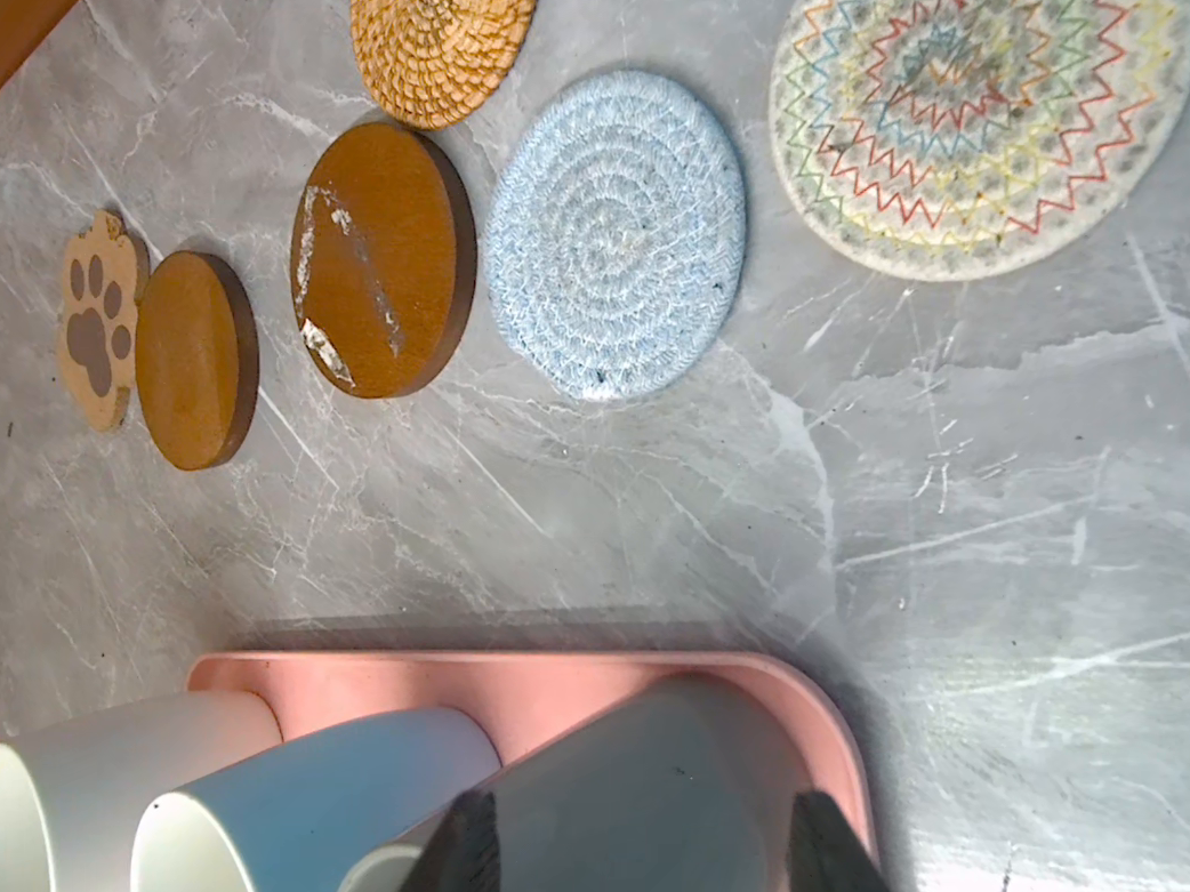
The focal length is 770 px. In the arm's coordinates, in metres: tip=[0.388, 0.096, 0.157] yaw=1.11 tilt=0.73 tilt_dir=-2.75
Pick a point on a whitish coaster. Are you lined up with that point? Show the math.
Whitish coaster: at (987, 53)
Where the gripper would land if it went straight down: (936, 577)
Error right in the image ≈ 0.015 m
Error up in the image ≈ 0.130 m
Image right, in the arm's axes = (cos(yaw), sin(yaw)) = (cos(1.11), sin(1.11)) = (0.445, 0.896)
Image up, in the arm's axes = (-sin(yaw), cos(yaw)) = (-0.896, 0.445)
Move = error right × image right + error up × image up = 0.015 × (0.445, 0.896) + 0.130 × (-0.896, 0.445) = (-0.110, 0.071) m
Goal = tip + move = (0.388, 0.096) + (-0.110, 0.071) = (0.278, 0.167) m
Length of the move = √((-0.110)² + 0.071²) = 0.131 m
Lined up (within 0.02 m)? 0.131 ≥ 0.02, so no
